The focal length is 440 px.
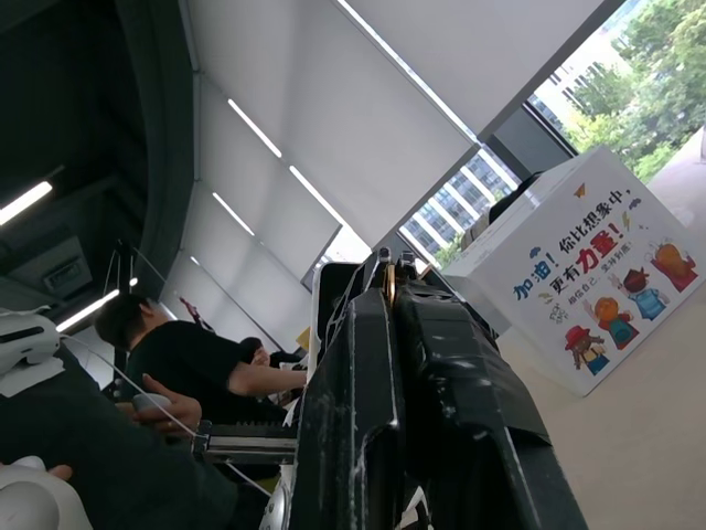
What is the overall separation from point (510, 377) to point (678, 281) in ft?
1.114

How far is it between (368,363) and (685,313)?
0.343 metres

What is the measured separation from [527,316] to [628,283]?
0.266ft

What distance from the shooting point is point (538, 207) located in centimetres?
33.0

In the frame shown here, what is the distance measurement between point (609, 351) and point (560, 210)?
0.362 ft

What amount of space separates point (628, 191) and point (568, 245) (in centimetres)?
6.1

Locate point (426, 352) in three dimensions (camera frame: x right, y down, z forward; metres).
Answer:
(0.012, 0.013, 0.063)

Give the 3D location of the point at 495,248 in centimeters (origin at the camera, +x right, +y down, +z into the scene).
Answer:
(11.3, -1.0, 32.0)

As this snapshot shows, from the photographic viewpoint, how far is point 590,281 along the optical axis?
32.1 cm

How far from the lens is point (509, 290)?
316 millimetres

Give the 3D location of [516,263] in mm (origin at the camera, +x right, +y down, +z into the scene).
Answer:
(128, 1, 319)

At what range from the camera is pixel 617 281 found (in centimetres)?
32.0

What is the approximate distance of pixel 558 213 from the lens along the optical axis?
0.327 m

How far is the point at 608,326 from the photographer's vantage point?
31.8 centimetres

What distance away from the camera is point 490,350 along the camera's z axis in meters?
0.066

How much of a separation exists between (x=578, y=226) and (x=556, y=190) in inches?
1.27

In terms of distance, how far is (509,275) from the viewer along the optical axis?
0.318 meters

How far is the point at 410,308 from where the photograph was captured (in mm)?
74
